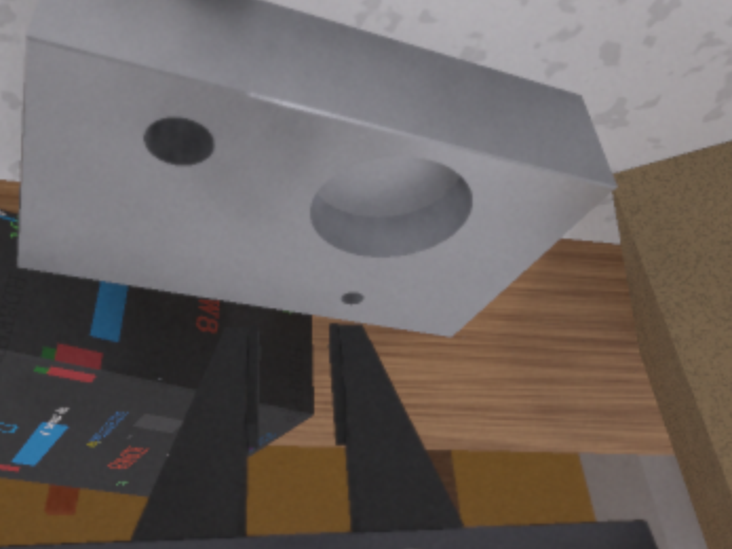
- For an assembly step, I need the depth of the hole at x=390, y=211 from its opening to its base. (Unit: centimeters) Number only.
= 1.3
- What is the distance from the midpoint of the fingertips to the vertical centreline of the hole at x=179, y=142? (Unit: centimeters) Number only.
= 4.4
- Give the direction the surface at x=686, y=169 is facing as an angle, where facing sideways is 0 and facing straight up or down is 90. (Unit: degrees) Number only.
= 0
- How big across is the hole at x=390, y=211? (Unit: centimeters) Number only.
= 3.6
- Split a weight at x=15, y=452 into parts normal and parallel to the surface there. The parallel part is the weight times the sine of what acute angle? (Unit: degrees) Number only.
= 0
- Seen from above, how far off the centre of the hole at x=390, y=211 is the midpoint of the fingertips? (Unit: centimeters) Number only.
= 2.7
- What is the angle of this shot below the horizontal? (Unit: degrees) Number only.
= 32
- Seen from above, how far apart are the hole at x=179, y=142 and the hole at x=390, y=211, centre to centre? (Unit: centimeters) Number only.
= 5.0
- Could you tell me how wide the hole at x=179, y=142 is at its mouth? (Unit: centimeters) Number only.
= 1.4
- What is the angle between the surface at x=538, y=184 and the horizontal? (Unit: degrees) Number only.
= 0
